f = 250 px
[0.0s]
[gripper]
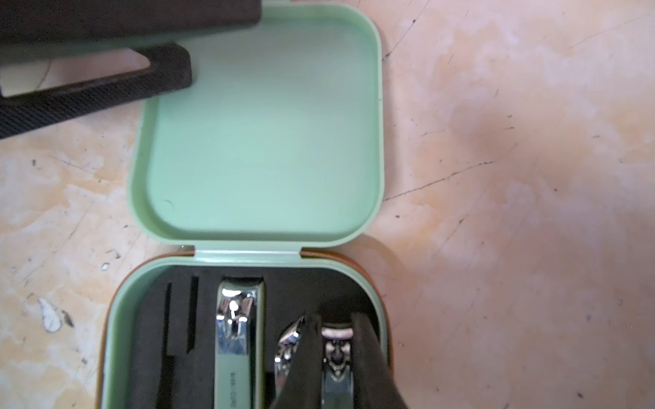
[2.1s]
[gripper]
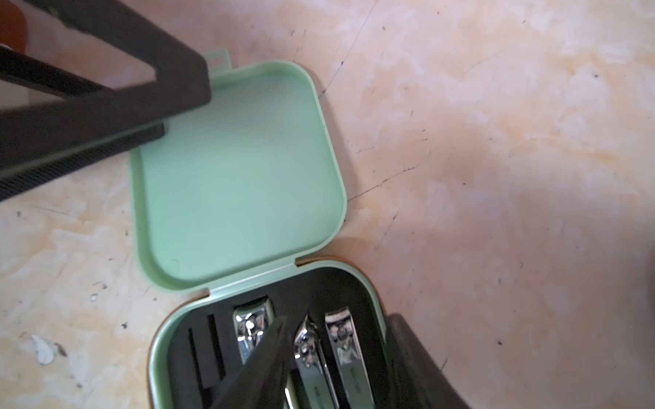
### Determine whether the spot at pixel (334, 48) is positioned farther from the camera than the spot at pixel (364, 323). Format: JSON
{"value": true}

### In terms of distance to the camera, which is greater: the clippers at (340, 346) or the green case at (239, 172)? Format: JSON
{"value": "green case"}

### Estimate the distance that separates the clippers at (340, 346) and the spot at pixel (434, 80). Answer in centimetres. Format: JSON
{"value_cm": 15.5}

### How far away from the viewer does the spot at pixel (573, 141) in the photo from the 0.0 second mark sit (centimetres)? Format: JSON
{"value_cm": 11.6}

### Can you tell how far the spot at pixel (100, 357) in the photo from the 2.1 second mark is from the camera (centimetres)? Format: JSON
{"value_cm": 13.2}

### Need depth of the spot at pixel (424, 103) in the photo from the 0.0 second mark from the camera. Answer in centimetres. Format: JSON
{"value_cm": 12.1}

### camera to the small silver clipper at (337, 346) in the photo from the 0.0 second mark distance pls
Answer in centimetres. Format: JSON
{"value_cm": 9.7}

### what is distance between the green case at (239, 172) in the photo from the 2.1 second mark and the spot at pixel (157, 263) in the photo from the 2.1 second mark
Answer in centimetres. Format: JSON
{"value_cm": 6.2}

